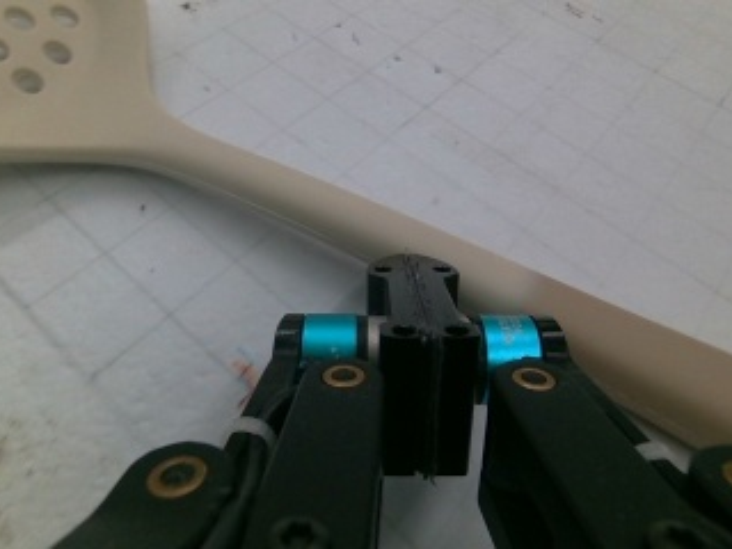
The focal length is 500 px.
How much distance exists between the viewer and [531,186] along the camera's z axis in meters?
0.143

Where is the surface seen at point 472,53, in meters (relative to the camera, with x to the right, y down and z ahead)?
(0.037, -0.077, 0.173)

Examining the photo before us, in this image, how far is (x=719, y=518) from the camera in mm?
49

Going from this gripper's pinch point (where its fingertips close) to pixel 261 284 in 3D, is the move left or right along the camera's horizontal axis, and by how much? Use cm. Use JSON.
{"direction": "left", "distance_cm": 3.3}

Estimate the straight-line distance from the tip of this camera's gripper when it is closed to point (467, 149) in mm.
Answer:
60

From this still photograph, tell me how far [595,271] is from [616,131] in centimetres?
5.8

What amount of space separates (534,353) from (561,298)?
2.8 cm

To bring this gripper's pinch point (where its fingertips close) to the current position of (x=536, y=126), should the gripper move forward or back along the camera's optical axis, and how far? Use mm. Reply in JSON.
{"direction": "forward", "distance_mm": 43}

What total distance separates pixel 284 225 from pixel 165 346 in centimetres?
4.1

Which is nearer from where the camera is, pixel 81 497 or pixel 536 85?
pixel 81 497

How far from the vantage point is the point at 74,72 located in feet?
0.388

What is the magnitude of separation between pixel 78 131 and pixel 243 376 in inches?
2.67

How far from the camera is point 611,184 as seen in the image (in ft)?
0.482

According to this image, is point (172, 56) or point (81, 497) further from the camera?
point (172, 56)

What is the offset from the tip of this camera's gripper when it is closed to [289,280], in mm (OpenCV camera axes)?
(-26, -6, 5)

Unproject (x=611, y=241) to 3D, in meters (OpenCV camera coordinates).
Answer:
(0.067, -0.009, 0.136)

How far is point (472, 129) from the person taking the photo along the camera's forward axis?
15.3 centimetres

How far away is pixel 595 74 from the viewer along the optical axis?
175 millimetres

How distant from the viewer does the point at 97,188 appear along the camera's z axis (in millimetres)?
125

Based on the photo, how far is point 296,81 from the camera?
156mm

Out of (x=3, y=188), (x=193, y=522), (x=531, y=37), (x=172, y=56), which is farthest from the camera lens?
(x=531, y=37)

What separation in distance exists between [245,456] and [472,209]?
0.097 meters

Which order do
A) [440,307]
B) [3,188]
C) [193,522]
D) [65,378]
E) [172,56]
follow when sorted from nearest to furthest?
[193,522] < [440,307] < [65,378] < [3,188] < [172,56]

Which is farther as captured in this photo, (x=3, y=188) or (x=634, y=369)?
(x=3, y=188)

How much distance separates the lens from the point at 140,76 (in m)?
0.134

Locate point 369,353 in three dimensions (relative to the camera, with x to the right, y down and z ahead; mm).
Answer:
(1, 12, 77)

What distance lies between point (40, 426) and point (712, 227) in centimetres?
17.5
